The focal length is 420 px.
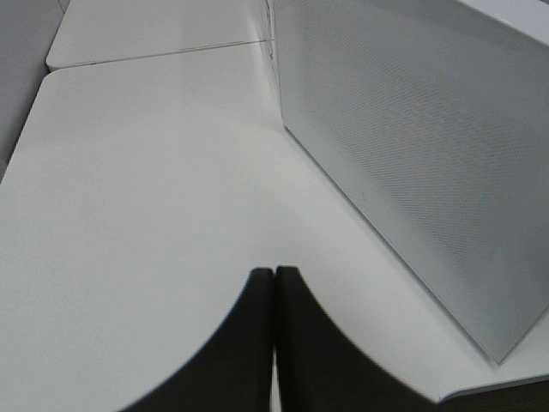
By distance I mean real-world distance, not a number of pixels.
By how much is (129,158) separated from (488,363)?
44.7 centimetres

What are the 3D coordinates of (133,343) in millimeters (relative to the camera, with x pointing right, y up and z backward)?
(-123, -138, -378)

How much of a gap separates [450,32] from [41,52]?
2.289 ft

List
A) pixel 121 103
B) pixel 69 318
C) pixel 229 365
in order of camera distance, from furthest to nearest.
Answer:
pixel 121 103 → pixel 69 318 → pixel 229 365

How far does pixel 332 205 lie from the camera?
0.463 m

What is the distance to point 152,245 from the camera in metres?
0.448

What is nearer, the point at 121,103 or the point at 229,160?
the point at 229,160

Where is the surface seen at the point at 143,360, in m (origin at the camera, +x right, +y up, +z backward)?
(-0.111, -0.149, -0.367)

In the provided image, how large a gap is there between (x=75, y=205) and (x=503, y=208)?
440mm

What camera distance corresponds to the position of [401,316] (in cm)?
37.3

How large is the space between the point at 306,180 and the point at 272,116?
0.423 feet

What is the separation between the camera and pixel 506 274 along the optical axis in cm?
28.3

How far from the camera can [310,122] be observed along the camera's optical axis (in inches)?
18.70

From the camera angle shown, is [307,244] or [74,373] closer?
[74,373]

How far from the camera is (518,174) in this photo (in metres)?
0.242

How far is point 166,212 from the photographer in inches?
18.81

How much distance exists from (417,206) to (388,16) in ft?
0.489

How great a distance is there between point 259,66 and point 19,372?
495 millimetres

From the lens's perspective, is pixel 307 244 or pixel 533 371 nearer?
pixel 533 371

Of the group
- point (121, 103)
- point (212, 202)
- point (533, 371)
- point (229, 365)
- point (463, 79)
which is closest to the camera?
point (229, 365)

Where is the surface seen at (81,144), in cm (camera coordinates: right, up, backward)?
(-25.6, 5.7, -57.1)

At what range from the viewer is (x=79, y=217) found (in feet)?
1.588

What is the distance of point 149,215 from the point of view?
47.6cm
